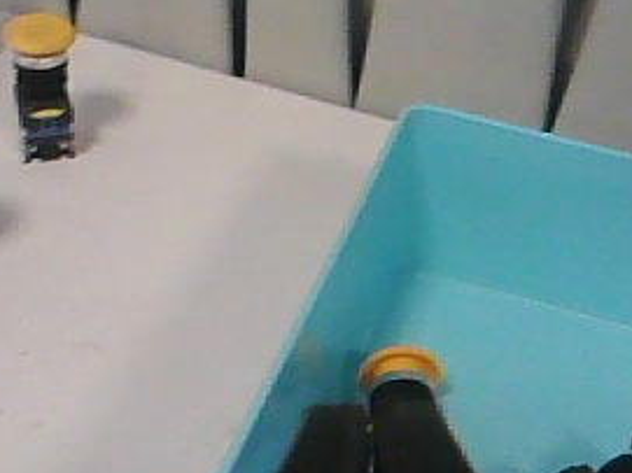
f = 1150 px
<question>Determine whether the point at 341,243 is positioned farther from the camera than the point at 390,313.
[A] No
[B] Yes</question>
<answer>[A]</answer>
<question>What's the distance from my viewpoint to the point at 544,366?
[A] 116.9 cm
[B] 57.8 cm</question>
<answer>[B]</answer>
<question>Let me know the depth of the point at 24,434.
[A] 52.5 cm
[B] 93.3 cm</question>
<answer>[A]</answer>
<question>Find the distance between the point at 544,366 and the point at 24,434.
[A] 50.4 cm
[B] 100.5 cm
[C] 25.3 cm</question>
<answer>[C]</answer>
<question>Work out how far the point at 33,304 is from the camera's viewpoint.
[A] 101.6 cm
[B] 33.9 cm
[C] 175.7 cm
[D] 58.7 cm</question>
<answer>[D]</answer>
<question>What's the distance from my viewpoint to the point at 378,262?
[A] 55.8 cm
[B] 104.2 cm
[C] 362.9 cm
[D] 194.5 cm</question>
<answer>[A]</answer>
